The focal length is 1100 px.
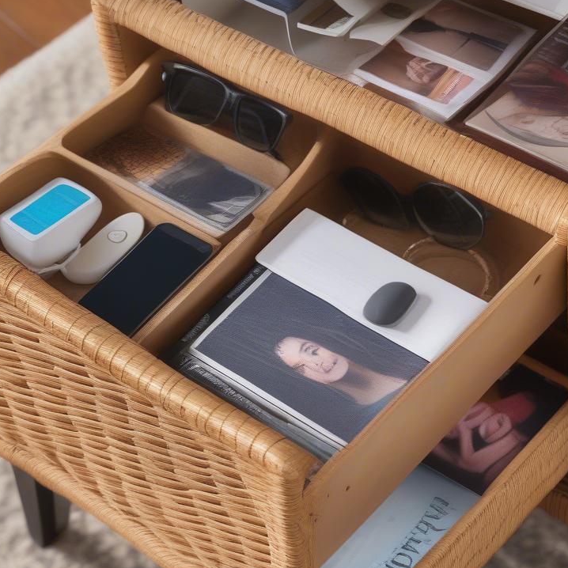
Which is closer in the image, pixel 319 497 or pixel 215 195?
pixel 319 497

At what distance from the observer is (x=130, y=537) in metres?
1.06

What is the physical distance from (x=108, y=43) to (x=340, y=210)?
0.28 metres

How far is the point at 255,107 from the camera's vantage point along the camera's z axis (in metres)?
1.04

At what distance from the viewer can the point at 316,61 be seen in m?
1.06

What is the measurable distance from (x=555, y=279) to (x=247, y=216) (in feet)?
0.93

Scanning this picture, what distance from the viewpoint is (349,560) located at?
0.95 metres

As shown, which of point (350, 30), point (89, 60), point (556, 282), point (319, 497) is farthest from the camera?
point (89, 60)

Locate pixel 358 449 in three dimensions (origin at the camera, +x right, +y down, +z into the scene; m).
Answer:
(0.05, 0.12, 0.77)

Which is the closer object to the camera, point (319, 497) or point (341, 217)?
point (319, 497)

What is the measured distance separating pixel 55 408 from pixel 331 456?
27 centimetres

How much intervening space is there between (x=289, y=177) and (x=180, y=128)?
152 mm

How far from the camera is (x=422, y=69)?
102cm

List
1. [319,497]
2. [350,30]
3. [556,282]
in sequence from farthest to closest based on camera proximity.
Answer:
[350,30]
[556,282]
[319,497]

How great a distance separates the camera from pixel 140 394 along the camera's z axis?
0.78 m

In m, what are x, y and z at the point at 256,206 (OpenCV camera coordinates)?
(-0.03, -0.07, 1.01)

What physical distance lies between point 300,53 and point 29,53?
1097 millimetres

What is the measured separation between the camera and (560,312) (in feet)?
3.09

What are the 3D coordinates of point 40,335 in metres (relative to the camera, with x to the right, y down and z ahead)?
(-0.19, 0.04, 0.85)

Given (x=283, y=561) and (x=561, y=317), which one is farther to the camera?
(x=561, y=317)

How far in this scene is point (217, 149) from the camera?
1.08 m

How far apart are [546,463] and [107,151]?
51 cm

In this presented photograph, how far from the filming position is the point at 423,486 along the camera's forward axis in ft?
3.32
